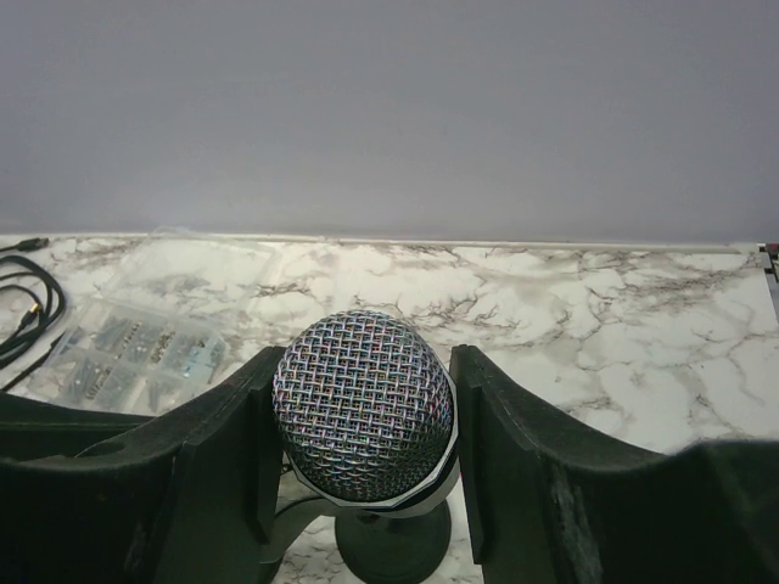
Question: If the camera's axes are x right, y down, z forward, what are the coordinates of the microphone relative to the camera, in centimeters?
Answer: [-0.7, 2.6, 11.0]

